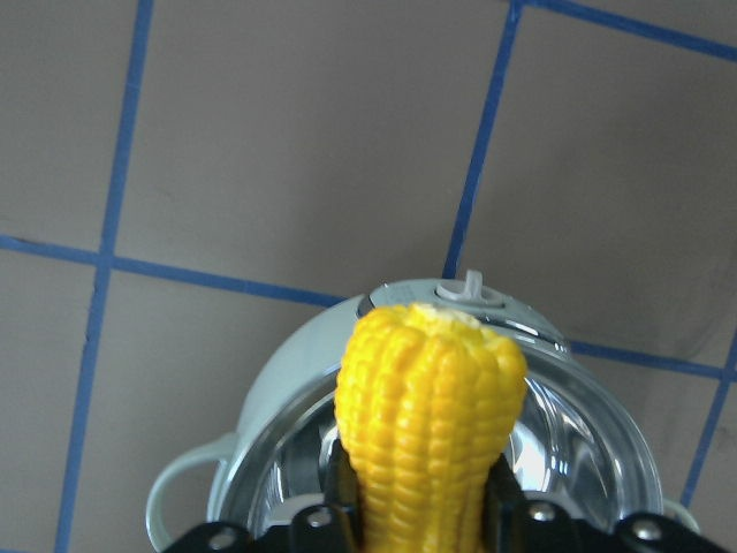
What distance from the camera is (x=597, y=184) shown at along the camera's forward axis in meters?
0.393

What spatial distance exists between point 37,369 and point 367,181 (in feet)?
0.892

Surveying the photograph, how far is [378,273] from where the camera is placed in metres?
0.389

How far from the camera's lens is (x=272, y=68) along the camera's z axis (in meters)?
0.364

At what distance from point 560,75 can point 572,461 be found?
261mm

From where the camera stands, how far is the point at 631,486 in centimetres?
29.2

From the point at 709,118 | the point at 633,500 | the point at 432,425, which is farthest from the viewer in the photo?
the point at 709,118

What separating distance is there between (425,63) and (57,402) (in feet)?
1.173

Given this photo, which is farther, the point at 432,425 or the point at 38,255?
the point at 38,255

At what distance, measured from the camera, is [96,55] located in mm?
354

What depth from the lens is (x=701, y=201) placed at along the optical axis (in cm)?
40.1

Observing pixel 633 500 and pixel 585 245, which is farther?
pixel 585 245

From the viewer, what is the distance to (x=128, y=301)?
14.90 inches

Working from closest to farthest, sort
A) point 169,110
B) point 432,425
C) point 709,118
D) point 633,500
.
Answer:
point 432,425
point 633,500
point 169,110
point 709,118

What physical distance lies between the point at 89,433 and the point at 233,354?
0.121 meters

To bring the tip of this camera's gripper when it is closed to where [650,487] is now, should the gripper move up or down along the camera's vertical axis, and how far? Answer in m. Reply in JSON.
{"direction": "down", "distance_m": 0.057}

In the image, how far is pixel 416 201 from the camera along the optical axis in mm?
384

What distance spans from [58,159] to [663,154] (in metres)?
0.431

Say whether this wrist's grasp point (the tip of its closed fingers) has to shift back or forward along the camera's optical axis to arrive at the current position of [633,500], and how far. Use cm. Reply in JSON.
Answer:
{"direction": "forward", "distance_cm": 13.2}

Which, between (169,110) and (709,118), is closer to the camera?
(169,110)

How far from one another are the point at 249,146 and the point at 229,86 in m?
0.042

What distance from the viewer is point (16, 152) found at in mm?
359

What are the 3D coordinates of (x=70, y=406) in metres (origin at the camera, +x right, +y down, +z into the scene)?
(-0.220, 0.095, 0.386)

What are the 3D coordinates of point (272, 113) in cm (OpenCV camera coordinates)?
(-7.0, -11.2, 36.8)

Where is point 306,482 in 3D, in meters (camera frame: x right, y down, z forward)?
(-0.034, 0.105, 0.272)

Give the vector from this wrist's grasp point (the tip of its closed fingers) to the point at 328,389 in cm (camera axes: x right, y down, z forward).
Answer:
(-3.4, -0.2, 10.2)

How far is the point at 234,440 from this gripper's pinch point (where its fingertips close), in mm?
159
